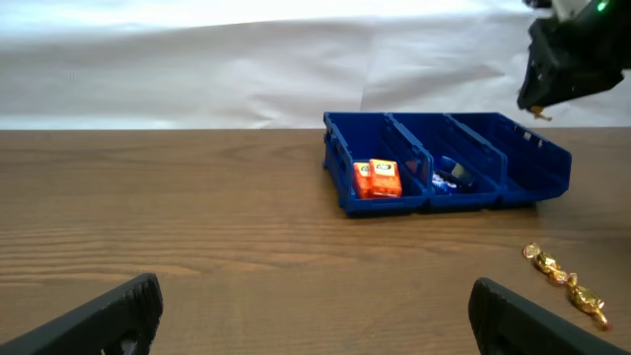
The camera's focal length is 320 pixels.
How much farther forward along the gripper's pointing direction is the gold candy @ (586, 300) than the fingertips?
roughly 15.9 centimeters

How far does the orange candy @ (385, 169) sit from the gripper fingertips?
roughly 32.7 centimeters

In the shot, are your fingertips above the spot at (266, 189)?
no

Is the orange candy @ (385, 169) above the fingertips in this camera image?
yes

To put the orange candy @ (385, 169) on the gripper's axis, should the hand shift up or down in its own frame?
down

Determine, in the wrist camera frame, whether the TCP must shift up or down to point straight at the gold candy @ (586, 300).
down

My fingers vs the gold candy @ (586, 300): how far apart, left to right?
right 24.9 centimeters

